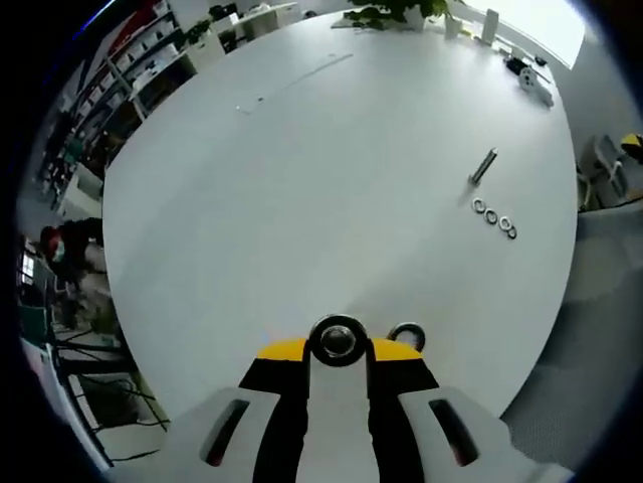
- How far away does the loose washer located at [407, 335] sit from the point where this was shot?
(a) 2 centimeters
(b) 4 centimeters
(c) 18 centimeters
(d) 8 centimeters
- c
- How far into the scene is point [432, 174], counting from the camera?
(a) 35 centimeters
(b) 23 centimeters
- b
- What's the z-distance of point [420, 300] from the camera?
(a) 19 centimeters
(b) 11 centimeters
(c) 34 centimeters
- a
